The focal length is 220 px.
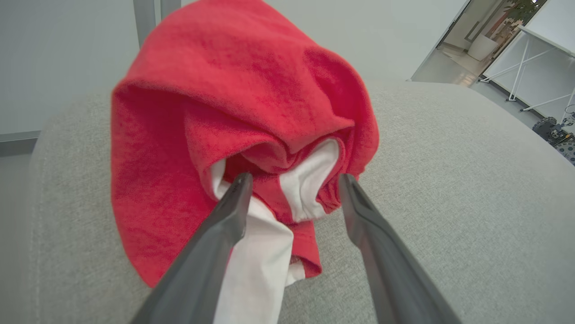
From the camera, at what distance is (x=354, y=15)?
59.6 centimetres

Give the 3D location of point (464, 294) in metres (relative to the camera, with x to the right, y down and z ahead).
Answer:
(0.134, 0.102, 0.160)

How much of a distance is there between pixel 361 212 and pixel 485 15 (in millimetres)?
4786

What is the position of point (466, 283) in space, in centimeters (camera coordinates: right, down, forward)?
(14.1, 9.7, 16.8)

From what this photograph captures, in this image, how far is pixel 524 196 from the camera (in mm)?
282

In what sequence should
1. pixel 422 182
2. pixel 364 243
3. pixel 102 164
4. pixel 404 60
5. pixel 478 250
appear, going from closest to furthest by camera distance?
pixel 364 243 < pixel 102 164 < pixel 478 250 < pixel 422 182 < pixel 404 60

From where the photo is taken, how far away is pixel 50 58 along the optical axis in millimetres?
366

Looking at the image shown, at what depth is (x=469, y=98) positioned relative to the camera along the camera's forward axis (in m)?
0.49

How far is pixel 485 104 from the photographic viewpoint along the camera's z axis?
20.01 inches

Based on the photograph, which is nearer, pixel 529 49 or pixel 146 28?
pixel 146 28

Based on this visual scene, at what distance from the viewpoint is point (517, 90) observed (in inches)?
103.32

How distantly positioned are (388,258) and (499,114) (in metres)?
0.64

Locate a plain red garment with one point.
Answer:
[234,90]

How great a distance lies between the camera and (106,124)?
18.8 centimetres

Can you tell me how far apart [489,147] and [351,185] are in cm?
39.4

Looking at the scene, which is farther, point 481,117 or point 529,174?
point 481,117

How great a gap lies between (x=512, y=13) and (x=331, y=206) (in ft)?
14.89

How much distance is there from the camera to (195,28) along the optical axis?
0.10 meters
